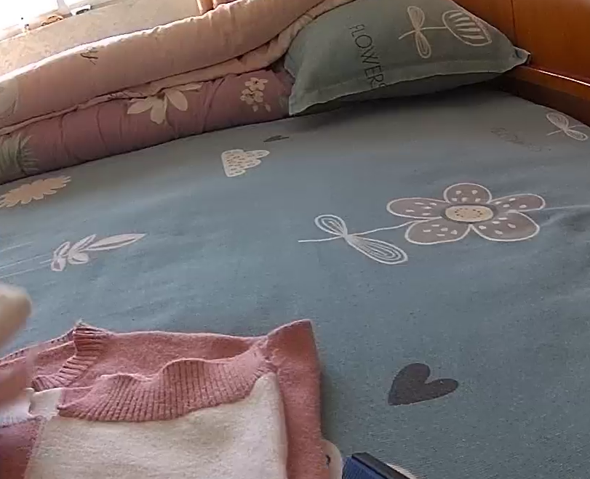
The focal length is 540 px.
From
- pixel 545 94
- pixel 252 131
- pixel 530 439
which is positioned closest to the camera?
pixel 530 439

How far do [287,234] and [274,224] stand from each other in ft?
0.100

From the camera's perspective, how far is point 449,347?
32.9cm

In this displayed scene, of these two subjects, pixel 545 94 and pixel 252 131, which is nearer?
pixel 545 94

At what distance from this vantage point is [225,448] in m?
0.259

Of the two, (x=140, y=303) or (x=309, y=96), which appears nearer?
(x=140, y=303)

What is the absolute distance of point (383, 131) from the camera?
2.631ft

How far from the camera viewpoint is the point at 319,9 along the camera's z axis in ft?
3.229

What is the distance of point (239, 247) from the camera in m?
0.513

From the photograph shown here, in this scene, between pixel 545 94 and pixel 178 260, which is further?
pixel 545 94

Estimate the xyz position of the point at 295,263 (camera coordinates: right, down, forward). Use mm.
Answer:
(1, 20, 466)

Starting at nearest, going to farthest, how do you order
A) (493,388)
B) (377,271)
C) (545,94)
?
(493,388) → (377,271) → (545,94)

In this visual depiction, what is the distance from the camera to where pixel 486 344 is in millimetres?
325

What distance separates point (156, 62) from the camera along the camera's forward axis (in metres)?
0.985

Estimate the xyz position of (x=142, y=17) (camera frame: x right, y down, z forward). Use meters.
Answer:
(-0.665, -1.089, 2.380)

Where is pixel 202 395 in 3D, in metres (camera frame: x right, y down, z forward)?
(-0.051, 0.087, 0.293)

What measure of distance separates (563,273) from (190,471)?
307 millimetres

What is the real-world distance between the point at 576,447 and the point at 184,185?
582mm

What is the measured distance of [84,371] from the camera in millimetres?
349

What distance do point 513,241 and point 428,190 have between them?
0.153 metres

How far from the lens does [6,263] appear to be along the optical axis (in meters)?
0.595

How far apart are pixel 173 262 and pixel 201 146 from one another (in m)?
0.440

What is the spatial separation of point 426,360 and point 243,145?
1.961 feet
